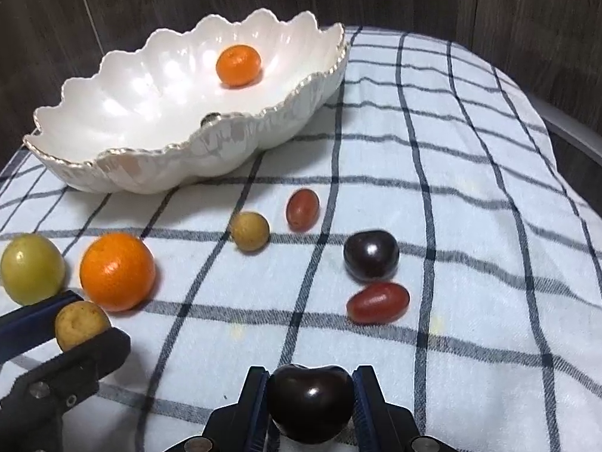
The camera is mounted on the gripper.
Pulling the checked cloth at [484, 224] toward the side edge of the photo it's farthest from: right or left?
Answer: left
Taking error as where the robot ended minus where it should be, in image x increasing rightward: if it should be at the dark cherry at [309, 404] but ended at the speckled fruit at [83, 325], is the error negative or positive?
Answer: negative
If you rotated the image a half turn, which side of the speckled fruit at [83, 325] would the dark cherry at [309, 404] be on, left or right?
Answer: left
